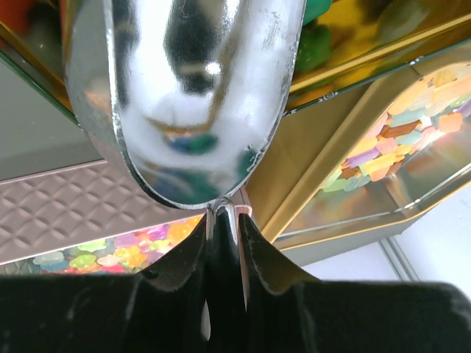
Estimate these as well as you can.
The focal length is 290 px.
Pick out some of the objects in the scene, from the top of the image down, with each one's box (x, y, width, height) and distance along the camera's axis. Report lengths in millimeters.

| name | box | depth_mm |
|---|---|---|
| green candy | [450, 93, 21, 15] | 217 |
| gummy candy | [167, 224, 26, 22] | 258 |
| gummy candy | [115, 233, 24, 15] | 249 |
| gummy candy | [77, 240, 30, 12] | 238 |
| gummy candy | [146, 240, 24, 12] | 271 |
| gummy candy | [114, 246, 27, 14] | 267 |
| gummy candy | [33, 252, 31, 13] | 231 |
| gummy candy | [146, 252, 17, 13] | 291 |
| gummy candy | [70, 254, 26, 15] | 253 |
| gummy candy | [96, 254, 25, 13] | 269 |
| gummy candy | [124, 254, 23, 14] | 285 |
| gummy candy | [40, 261, 29, 11] | 248 |
| gummy candy | [78, 263, 24, 11] | 271 |
| gummy candy | [101, 265, 23, 8] | 289 |
| gummy candy | [61, 266, 17, 8] | 259 |

